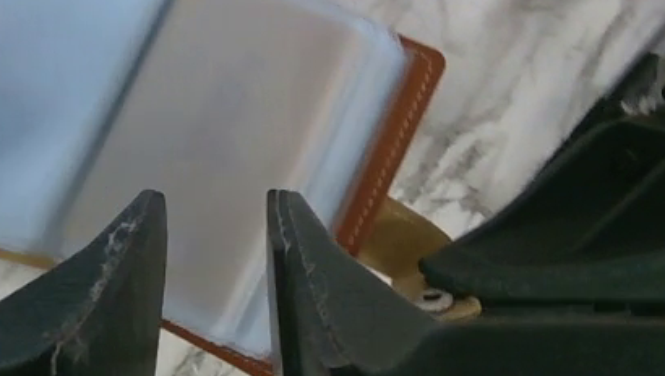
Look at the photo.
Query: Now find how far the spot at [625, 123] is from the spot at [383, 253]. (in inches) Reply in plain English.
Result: A straight line from the spot at [383, 253] to the spot at [625, 123] would be 3.0 in long.
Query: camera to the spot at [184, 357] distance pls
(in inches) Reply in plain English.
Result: In camera coordinates, the spot at [184, 357] has a depth of 10.0 in.
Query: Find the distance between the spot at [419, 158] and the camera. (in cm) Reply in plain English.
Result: Measured from the camera, the spot at [419, 158] is 34.3 cm away.
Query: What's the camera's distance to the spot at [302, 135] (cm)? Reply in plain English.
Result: The distance between the lens and the spot at [302, 135] is 18.5 cm.
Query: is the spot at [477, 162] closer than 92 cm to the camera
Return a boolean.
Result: true
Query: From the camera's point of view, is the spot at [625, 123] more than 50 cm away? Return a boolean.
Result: false
